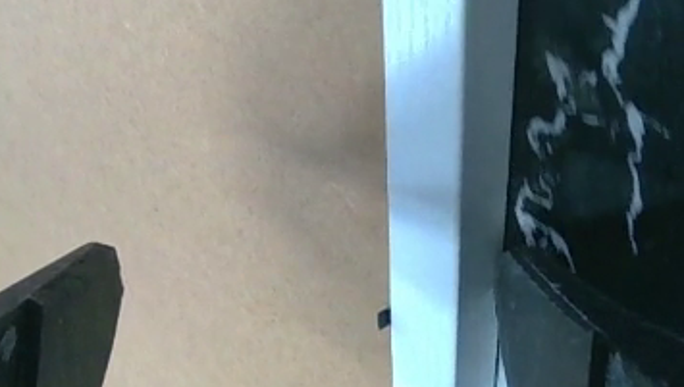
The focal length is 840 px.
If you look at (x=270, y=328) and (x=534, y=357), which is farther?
(x=270, y=328)

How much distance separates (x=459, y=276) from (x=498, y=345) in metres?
0.024

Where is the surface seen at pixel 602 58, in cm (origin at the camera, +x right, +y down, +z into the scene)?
(3.8, -2.0, 12.1)

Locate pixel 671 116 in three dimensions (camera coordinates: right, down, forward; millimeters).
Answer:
(47, -11, 118)

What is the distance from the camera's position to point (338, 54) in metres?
0.150

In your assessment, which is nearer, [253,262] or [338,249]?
[338,249]

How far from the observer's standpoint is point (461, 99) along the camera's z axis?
13.2cm

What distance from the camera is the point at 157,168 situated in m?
0.214

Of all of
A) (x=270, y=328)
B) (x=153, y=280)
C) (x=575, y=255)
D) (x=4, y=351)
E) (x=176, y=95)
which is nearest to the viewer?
(x=4, y=351)

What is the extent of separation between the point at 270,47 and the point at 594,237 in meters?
0.070

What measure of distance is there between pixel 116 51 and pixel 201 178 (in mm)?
37

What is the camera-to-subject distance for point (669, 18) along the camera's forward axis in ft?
0.365

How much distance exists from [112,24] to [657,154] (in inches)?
5.11

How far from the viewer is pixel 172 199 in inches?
8.48

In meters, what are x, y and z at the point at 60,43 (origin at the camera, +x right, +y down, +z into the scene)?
(-0.074, -0.040, 0.218)

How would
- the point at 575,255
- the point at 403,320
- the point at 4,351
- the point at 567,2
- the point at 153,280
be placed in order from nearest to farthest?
the point at 4,351
the point at 567,2
the point at 575,255
the point at 403,320
the point at 153,280

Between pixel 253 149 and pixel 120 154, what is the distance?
0.058m

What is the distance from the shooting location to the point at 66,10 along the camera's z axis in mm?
208

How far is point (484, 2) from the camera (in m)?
0.125

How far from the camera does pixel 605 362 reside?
0.299 feet

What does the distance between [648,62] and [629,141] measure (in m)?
0.013

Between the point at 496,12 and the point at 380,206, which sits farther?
the point at 380,206

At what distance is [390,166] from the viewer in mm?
150
